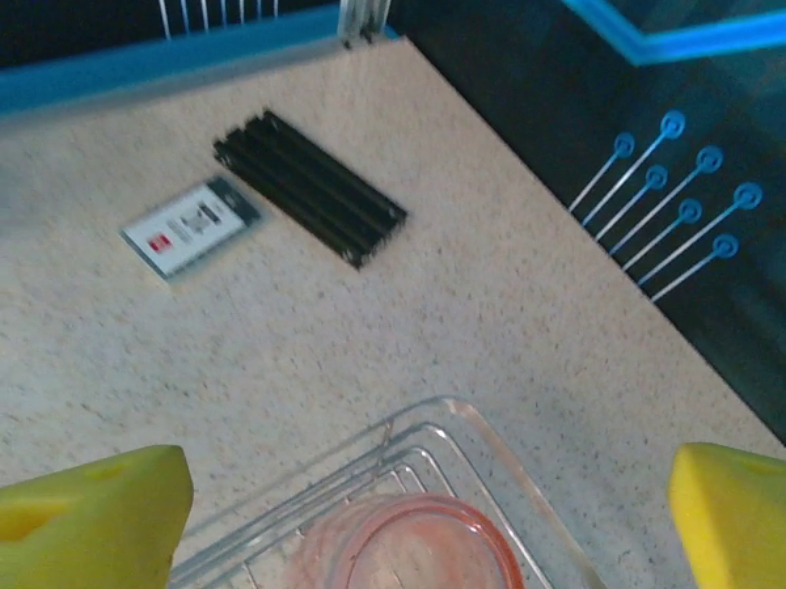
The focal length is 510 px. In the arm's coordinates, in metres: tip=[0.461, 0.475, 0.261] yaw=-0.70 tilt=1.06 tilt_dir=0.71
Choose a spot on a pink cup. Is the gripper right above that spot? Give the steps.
Pink cup: pixel (406, 553)
Going straight down, the gripper lands at: (358, 526)
Error right in the picture ≈ 0.015 m
Error up in the picture ≈ -0.007 m
Picture right, in the arm's axes = (cos(yaw), sin(yaw)) = (cos(-0.70), sin(-0.70)) = (0.765, -0.644)
Picture up, in the arm's axes = (-sin(yaw), cos(yaw)) = (0.644, 0.765)
Move = error right × picture right + error up × picture up = 0.015 × (0.765, -0.644) + (-0.007) × (0.644, 0.765) = (0.007, -0.015) m
Goal = tip + move = (0.461, 0.475) + (0.007, -0.015) = (0.468, 0.460) m
Distance to move = √(0.007² + (-0.015)²) = 0.017 m
Lined up (within 0.02 m)? 0.017 < 0.02, so yes
